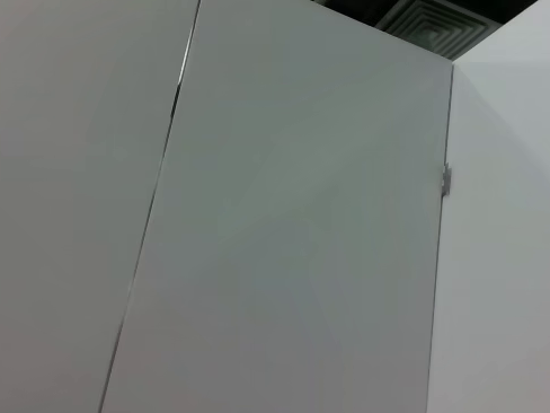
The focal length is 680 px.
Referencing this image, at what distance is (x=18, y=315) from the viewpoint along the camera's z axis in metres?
0.720

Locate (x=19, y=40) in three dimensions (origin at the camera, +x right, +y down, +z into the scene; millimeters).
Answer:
(-292, -191, 794)

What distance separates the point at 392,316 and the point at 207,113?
1.181 feet

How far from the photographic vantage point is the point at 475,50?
40.66 inches

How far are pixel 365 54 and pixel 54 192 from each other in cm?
49.2

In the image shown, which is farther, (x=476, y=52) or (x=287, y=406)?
(x=476, y=52)

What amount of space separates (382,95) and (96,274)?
486mm

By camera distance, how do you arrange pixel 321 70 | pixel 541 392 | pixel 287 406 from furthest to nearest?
pixel 321 70 → pixel 287 406 → pixel 541 392

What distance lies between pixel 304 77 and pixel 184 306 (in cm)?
36.2

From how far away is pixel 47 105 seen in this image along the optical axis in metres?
0.788

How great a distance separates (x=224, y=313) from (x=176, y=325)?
6.0cm

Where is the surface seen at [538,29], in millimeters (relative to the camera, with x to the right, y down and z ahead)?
(350, -235, 899)

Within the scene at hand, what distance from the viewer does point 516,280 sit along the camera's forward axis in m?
0.801

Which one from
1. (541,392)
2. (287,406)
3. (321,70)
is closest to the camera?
(541,392)

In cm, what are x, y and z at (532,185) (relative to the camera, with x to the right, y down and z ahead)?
(31.2, -2.5, 82.2)

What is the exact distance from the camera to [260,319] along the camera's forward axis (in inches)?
32.58

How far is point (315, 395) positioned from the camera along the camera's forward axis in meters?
0.832

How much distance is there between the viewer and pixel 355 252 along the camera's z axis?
906mm

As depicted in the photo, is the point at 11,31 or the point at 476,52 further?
the point at 476,52

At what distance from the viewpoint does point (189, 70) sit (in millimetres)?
875

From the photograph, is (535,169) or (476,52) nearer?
(535,169)

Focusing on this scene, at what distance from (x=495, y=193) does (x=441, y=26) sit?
2.745 meters

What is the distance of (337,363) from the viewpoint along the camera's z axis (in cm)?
85.4
